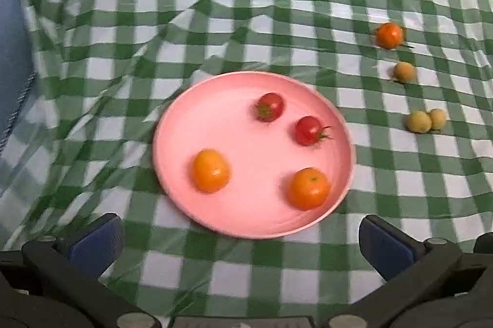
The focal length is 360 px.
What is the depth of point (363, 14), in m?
0.518
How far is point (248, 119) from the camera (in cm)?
39.4
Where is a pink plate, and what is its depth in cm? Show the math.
Position in the image: (254, 209)
Opposite edges: (153, 149), (355, 161)
Span in the image = √((355 - 153)² + (161 - 149)²) = 202 px
Actual span ≈ 19.7 cm
Depth = focal length × actual span / span in the image = 360 × 19.7 / 202 = 35.1 cm
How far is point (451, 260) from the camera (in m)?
0.079
